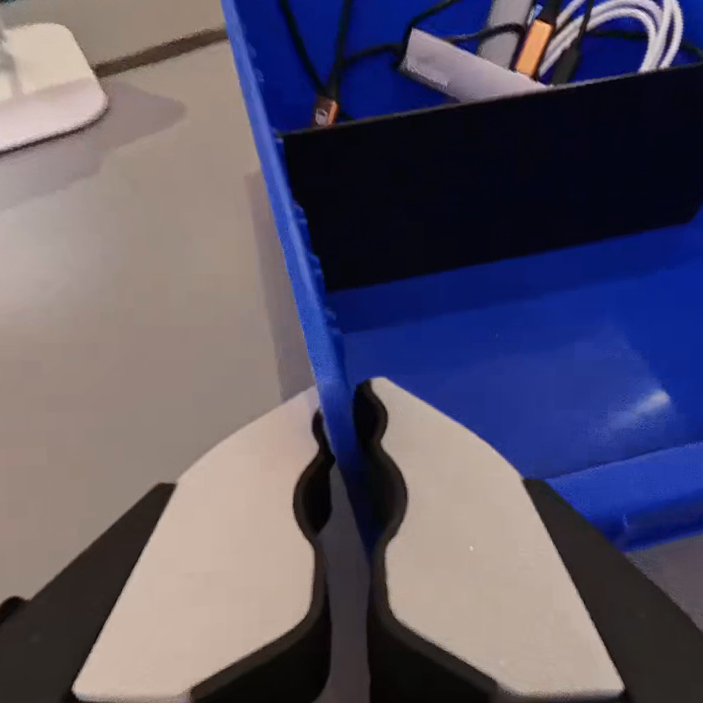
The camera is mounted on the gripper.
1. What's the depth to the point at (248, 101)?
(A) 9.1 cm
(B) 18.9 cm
(B)
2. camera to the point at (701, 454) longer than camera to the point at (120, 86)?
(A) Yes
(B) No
(B)
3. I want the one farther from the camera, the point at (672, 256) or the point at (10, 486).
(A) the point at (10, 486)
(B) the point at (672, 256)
(B)
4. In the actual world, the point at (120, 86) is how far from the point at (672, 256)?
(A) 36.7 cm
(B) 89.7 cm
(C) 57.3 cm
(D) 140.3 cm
(A)
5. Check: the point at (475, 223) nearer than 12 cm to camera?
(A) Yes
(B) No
(B)
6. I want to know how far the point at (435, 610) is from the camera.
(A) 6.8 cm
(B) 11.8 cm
(A)
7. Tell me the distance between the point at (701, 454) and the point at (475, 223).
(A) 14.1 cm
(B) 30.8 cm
(A)
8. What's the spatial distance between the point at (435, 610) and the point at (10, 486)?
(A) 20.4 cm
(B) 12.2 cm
(A)
